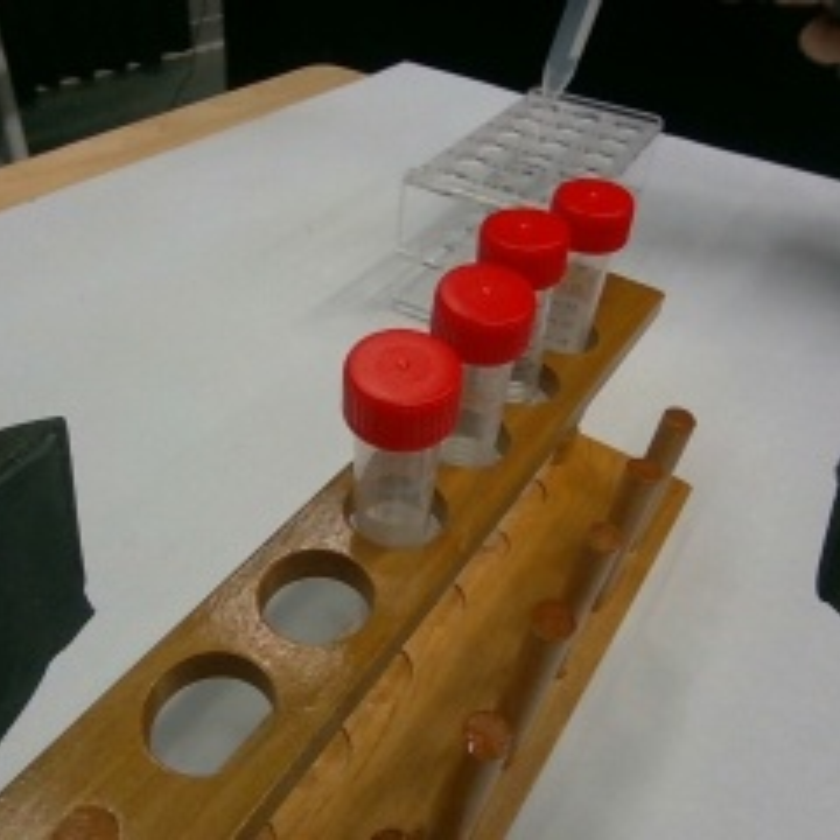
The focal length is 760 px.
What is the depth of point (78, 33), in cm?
223.1
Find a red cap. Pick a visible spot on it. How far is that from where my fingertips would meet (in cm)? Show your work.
Where the fingertips would meet: at (442, 471), depth ~ 11.4 cm
Red cap: at (400, 372), depth ~ 13.1 cm
Forward = object depth - fingertip depth = 13.1 - 11.4 = 1.7 cm
Right of the fingertips ~ -0.6 cm
Down from the fingertips ~ -1.6 cm
Distance = sqrt(forward**2 + right**2 + down**2) = sqrt(1.7**2 + (-0.6)**2 + (-1.6)**2) = 2.4 cm
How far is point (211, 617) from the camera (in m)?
0.144
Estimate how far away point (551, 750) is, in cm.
21.7
